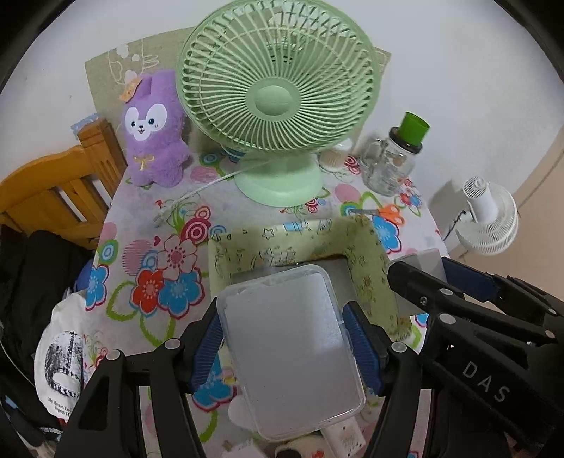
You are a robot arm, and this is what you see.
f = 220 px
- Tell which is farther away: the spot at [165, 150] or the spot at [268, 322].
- the spot at [165, 150]
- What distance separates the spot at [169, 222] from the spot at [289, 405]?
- 33.9 cm
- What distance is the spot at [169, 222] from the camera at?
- 33.2 cm
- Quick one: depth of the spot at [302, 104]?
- 17.4 cm
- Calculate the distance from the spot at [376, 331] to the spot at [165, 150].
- 39.2 cm
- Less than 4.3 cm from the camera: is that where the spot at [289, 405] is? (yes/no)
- no
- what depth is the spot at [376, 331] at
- 8.1 cm
